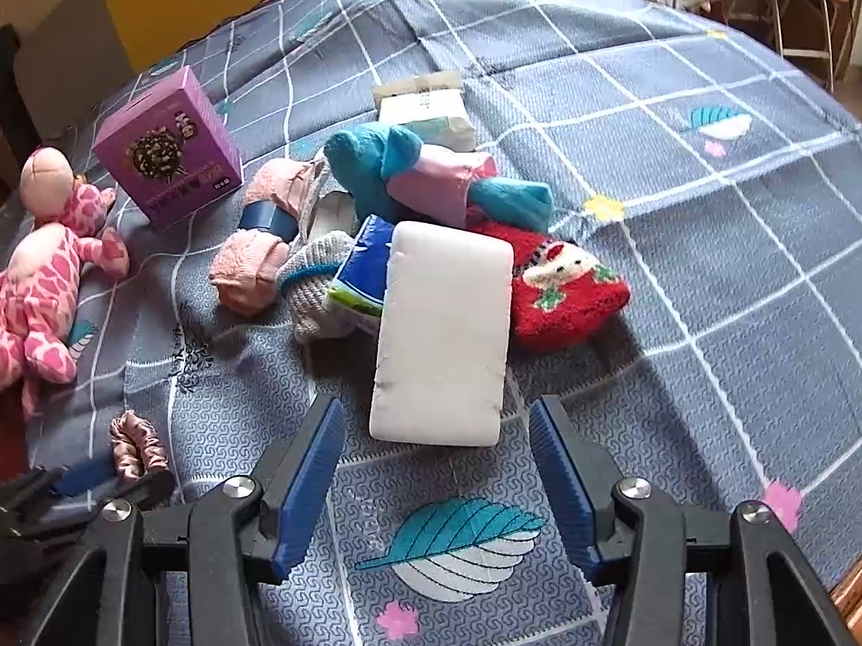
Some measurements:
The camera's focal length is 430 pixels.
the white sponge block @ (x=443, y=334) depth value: 7.2 inches
